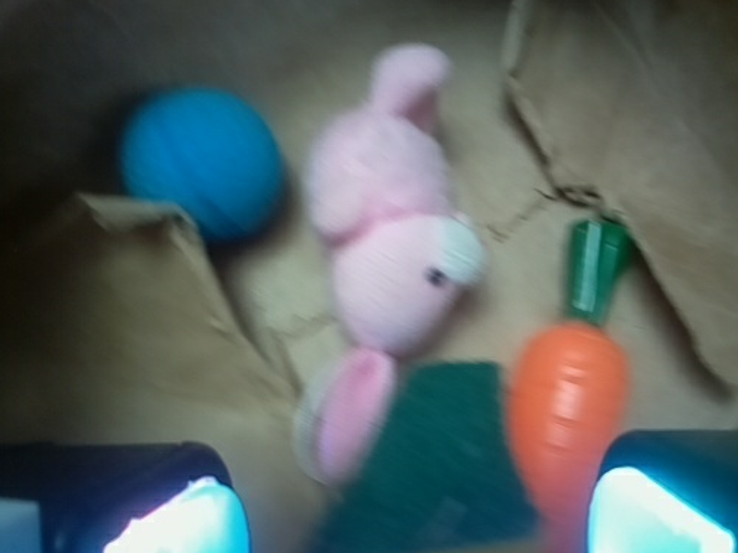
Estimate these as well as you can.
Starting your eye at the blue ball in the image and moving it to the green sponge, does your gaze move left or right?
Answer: Right.
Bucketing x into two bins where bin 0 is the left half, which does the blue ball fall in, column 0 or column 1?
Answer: Column 0.
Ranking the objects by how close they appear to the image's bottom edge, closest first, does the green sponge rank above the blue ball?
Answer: Yes.
